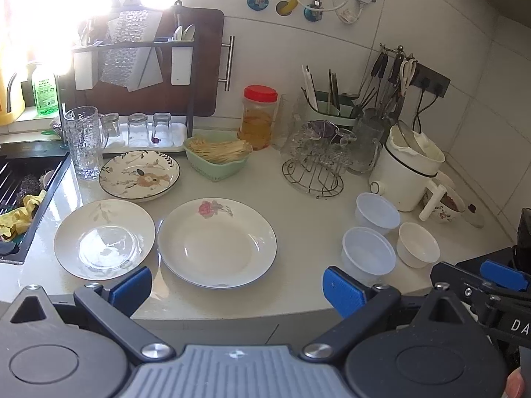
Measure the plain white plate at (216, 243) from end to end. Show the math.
Physical size ≈ 20.2 cm
Endpoints: (157, 243), (276, 243)
Size in pixels = 276 − 157 = 119 px
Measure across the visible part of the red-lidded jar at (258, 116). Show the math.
Physical size ≈ 8.3 cm
Endpoints: (242, 114), (272, 119)
Size in pixels = √((272 − 242)² + (119 − 114)²) = 30 px
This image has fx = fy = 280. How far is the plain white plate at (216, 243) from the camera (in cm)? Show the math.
Distance from the camera = focal length × physical size / size in pixels = 280 × 20.2 / 119 = 47.5 cm
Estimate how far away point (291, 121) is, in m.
0.721
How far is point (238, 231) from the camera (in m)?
0.522
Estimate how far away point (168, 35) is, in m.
0.514
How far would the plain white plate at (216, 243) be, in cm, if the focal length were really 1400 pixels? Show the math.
Distance from the camera = focal length × physical size / size in pixels = 1400 × 20.2 / 119 = 237.6 cm
